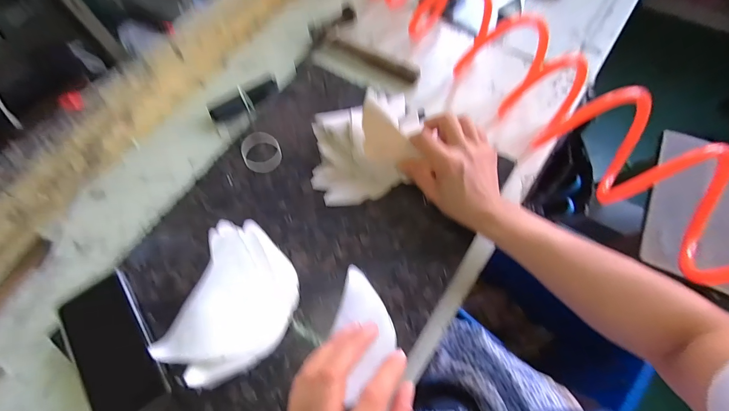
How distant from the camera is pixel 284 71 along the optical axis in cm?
52.2

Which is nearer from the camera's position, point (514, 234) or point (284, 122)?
point (514, 234)

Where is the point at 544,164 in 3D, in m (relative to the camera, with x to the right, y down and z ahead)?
(0.256, -0.058, 0.466)

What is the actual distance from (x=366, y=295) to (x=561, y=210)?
36.6cm

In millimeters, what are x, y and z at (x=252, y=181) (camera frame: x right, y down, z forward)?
(-151, -33, 445)

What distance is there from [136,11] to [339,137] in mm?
1561

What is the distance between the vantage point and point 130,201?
463mm

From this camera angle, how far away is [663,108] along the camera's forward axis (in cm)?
140.9

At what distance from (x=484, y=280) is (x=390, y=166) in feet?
2.546

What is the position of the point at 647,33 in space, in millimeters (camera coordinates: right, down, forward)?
(1151, -697, 1335)

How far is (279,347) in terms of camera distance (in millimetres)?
362

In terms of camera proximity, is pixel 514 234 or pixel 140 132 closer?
pixel 514 234

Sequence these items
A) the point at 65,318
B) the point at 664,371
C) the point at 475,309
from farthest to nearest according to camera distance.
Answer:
1. the point at 475,309
2. the point at 65,318
3. the point at 664,371

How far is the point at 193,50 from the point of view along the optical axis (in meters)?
0.513

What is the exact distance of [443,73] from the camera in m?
0.534

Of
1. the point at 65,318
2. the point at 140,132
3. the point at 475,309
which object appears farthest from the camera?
the point at 475,309

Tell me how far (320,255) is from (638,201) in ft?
2.771

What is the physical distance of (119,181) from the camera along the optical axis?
0.477 meters

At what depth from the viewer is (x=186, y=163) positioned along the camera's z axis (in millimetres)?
488

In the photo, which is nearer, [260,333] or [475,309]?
[260,333]

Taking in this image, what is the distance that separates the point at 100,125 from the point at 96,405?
359mm

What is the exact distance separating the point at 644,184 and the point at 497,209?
0.165 meters

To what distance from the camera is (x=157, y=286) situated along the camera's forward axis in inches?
15.55
